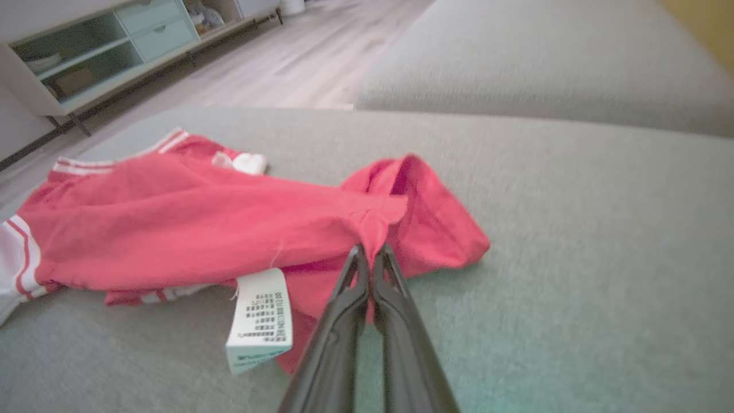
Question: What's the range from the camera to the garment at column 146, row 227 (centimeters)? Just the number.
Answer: 17.2

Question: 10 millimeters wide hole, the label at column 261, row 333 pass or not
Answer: No.

